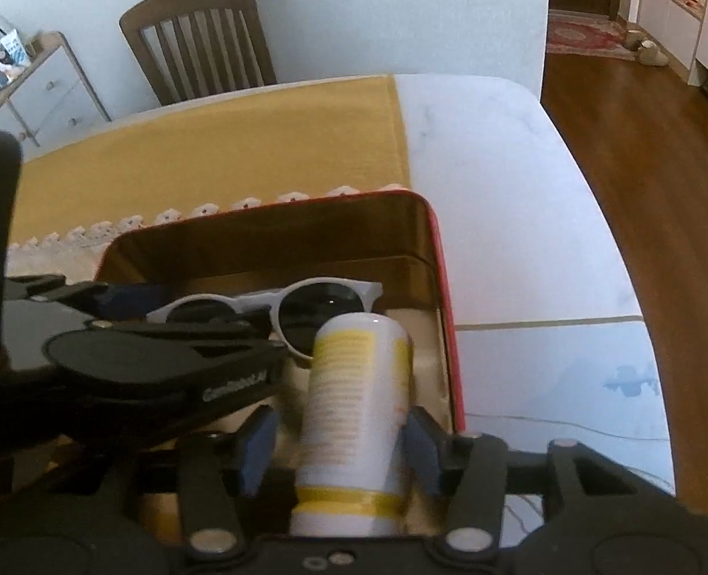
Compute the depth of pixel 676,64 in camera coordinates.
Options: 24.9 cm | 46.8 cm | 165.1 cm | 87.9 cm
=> 165.1 cm
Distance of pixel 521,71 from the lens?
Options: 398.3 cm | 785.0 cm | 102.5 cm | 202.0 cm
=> 102.5 cm
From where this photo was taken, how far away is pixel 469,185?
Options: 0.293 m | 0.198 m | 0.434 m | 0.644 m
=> 0.293 m
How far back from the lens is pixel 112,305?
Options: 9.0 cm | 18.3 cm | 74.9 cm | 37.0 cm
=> 18.3 cm
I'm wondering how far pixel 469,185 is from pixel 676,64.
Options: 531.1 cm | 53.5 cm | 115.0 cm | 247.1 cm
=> 247.1 cm
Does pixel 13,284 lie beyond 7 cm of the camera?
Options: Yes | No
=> Yes
